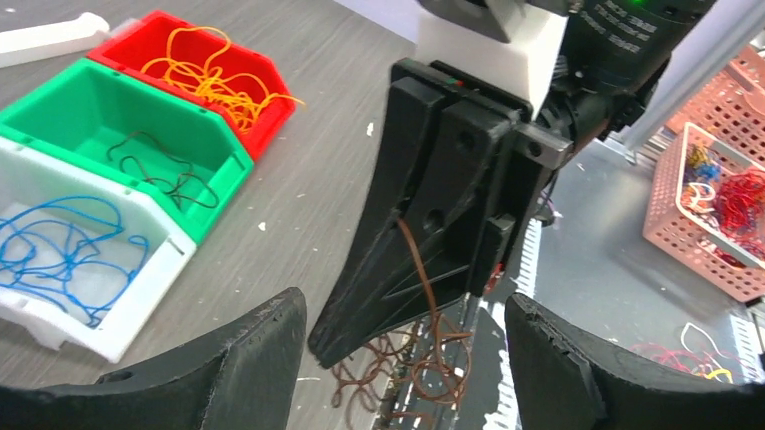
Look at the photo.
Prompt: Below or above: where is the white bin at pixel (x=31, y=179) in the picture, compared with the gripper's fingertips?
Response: above

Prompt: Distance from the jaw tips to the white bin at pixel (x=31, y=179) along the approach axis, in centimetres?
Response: 18.9

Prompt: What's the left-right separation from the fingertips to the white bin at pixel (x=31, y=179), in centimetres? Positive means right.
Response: -31.6

